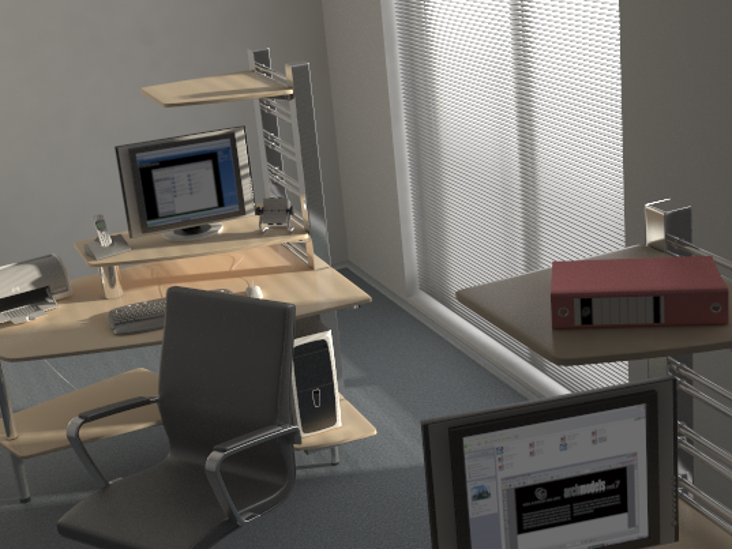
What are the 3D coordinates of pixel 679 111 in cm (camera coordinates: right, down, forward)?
(100, -52, 383)

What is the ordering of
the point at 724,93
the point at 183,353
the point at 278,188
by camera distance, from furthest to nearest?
1. the point at 278,188
2. the point at 183,353
3. the point at 724,93

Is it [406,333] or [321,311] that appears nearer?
[321,311]

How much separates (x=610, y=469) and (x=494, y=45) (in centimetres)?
294

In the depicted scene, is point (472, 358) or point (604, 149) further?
point (472, 358)

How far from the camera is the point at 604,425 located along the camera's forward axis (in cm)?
237

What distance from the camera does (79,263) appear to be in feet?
21.1

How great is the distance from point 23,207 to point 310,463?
230cm

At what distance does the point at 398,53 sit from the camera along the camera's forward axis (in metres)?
5.92

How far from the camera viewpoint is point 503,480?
2371 millimetres

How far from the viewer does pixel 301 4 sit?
6490 mm

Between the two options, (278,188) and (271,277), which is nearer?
(271,277)

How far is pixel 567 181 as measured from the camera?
4.69m

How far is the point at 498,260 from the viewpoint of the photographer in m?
5.42

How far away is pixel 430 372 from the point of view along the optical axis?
220 inches

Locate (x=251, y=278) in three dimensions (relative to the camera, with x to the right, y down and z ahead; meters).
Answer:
(-0.46, 0.02, 4.85)

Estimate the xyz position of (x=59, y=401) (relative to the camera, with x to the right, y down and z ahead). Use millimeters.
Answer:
(-1258, 519, 5014)

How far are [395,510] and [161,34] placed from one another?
2.97 metres

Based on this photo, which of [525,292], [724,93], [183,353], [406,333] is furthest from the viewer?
[406,333]

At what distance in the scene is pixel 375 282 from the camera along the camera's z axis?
6.68m

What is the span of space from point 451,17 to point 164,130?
1.74 metres

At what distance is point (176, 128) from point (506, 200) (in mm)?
2067

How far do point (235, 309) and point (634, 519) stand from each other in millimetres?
1657
